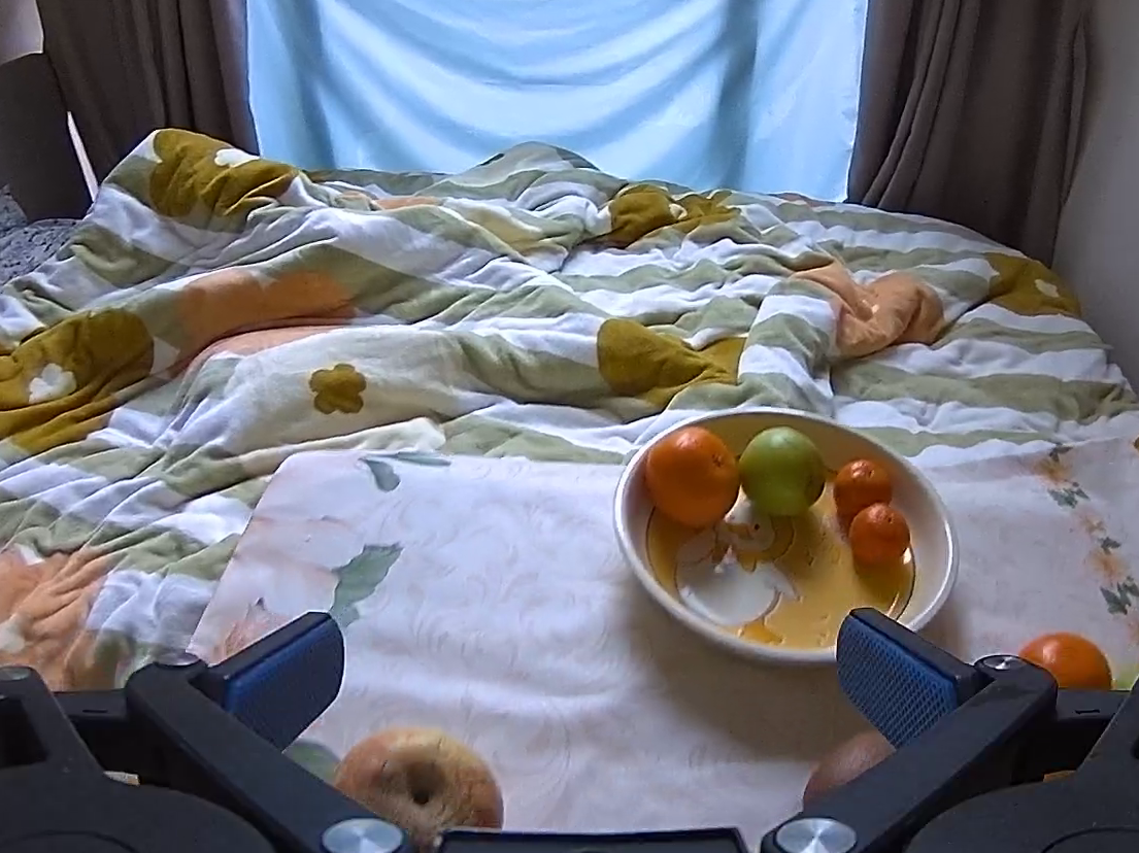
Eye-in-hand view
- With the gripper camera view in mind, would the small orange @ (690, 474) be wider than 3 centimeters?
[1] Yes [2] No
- 1
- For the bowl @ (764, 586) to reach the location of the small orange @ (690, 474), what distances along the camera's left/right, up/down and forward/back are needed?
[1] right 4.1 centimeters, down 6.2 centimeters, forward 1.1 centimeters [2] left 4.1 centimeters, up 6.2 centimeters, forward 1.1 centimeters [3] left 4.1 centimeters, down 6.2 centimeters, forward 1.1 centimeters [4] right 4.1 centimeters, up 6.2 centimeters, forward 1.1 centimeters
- 2
